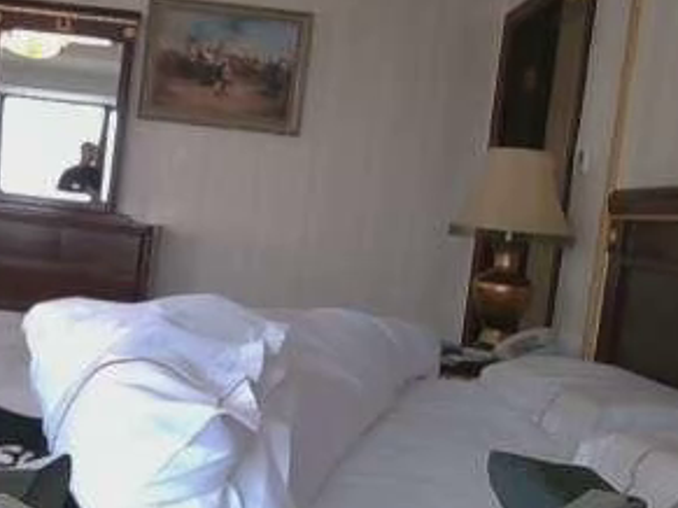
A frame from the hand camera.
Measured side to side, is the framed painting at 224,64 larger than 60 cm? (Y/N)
Y

